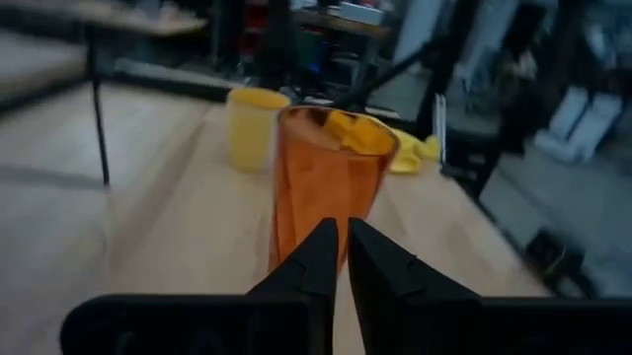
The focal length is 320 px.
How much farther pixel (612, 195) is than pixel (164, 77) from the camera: one hundred eighty-six centimetres.
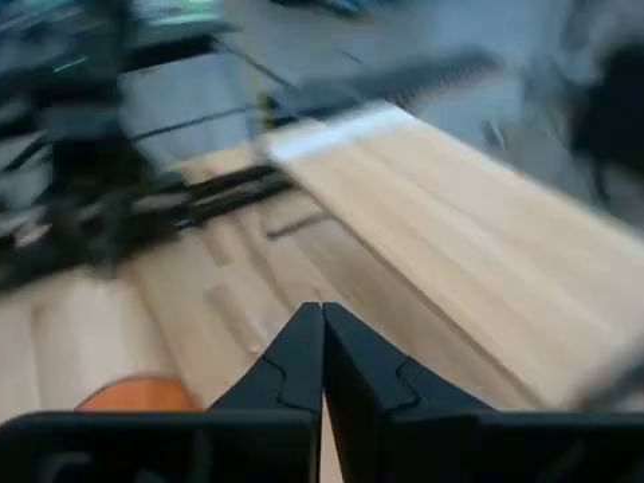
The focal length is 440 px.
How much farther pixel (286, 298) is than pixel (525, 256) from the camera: sixteen centimetres.
